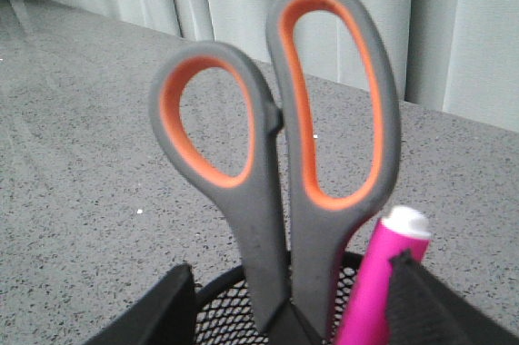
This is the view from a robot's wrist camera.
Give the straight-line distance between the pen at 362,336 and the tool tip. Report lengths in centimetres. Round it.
2 centimetres
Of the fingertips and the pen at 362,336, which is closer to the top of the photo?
the fingertips
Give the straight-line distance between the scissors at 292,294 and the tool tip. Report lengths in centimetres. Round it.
1 centimetre
